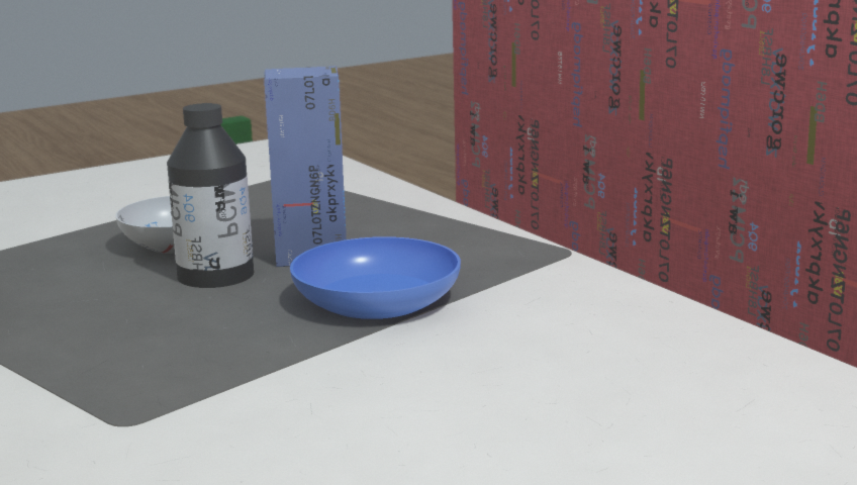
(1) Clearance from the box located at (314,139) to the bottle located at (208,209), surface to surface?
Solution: 1.9 centimeters
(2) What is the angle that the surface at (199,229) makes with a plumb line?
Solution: 0 degrees
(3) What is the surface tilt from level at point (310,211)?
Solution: 90 degrees
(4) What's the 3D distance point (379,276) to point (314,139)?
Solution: 12.2 centimeters
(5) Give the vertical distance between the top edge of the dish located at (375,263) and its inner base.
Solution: 2.5 centimeters
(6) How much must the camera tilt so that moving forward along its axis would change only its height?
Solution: 72 degrees
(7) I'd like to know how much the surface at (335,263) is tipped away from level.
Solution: 52 degrees
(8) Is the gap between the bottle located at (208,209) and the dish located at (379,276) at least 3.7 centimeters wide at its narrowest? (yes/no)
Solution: Yes
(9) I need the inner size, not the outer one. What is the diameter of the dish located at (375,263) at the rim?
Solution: 12.5 centimeters
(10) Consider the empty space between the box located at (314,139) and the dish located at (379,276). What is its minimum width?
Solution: 2.9 centimeters
